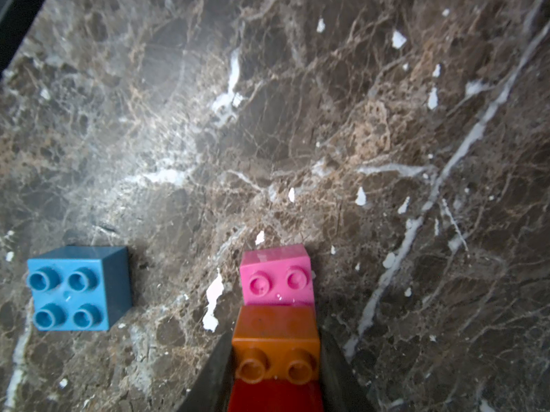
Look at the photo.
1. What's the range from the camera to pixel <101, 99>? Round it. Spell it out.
Eleven centimetres.
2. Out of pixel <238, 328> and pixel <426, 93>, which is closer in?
Pixel <238, 328>.
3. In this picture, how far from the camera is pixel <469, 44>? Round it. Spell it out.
Eleven centimetres.
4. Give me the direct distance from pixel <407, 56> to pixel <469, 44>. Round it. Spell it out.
Three centimetres.
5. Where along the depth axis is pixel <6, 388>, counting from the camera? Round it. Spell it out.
Thirteen centimetres.
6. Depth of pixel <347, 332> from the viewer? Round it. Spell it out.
Thirteen centimetres.
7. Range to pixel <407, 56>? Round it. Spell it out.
Eleven centimetres.
